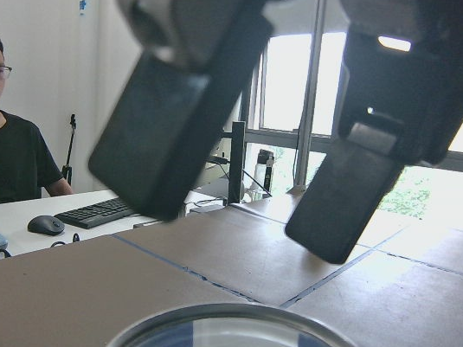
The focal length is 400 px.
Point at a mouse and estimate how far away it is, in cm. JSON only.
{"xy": [43, 224], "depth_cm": 110.5}
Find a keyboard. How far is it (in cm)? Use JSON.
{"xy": [97, 214], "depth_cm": 126.0}
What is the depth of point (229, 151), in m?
1.40
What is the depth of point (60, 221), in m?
1.15
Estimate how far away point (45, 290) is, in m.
0.58
